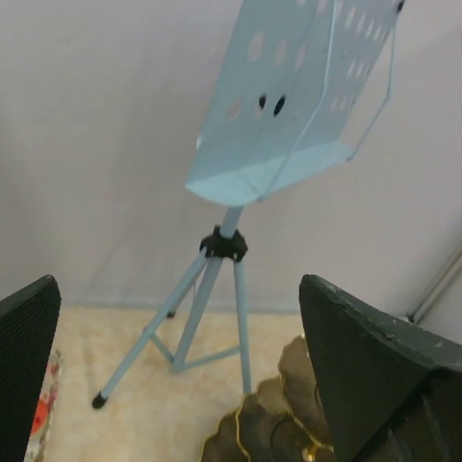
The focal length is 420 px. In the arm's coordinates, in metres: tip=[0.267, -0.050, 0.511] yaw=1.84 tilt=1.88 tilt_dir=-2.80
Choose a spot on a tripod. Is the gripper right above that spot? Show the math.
Tripod: at (221, 244)
Spot straight below the gripper: below the image
Offset right in the image ≈ 0.101 m
Offset up in the image ≈ 0.334 m
Image right, in the arm's axes = (cos(yaw), sin(yaw)) = (cos(1.84), sin(1.84)) = (-0.266, 0.964)
Image up, in the arm's axes = (-sin(yaw), cos(yaw)) = (-0.964, -0.266)
Move = offset right · image right + offset up · image up = 0.101 · (-0.266, 0.964) + 0.334 · (-0.964, -0.266) = (-0.349, 0.009) m
Goal = tip + move = (0.267, -0.050) + (-0.349, 0.009) = (-0.082, -0.041) m
Length of the move = √((-0.349)² + 0.009²) = 0.349 m
Lined up (within 0.02 m)? 0.349 ≥ 0.02, so no
